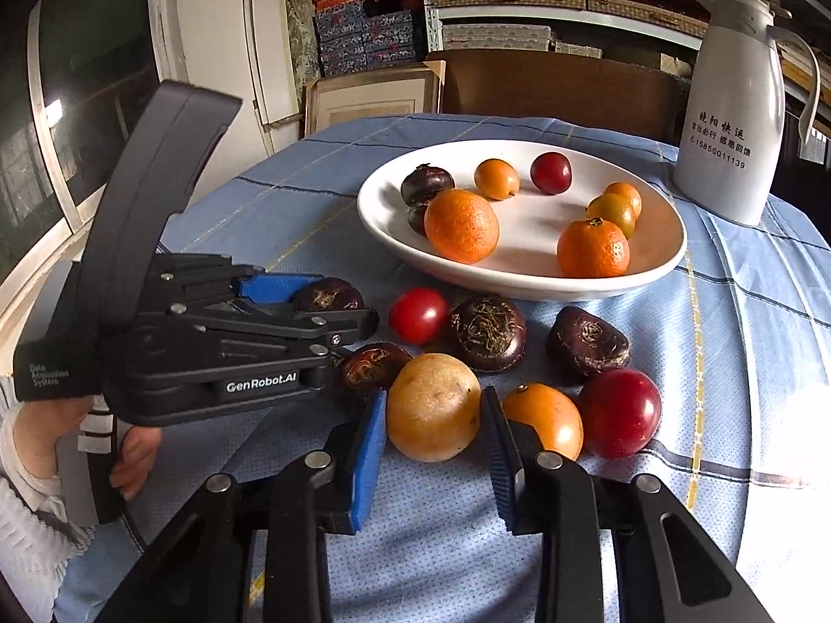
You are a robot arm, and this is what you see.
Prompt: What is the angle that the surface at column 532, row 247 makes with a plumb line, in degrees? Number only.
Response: 88

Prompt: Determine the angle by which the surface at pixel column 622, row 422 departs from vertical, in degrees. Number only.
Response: 53

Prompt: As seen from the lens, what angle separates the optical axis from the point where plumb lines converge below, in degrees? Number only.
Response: 46

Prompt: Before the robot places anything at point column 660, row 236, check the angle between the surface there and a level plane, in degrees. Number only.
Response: 42

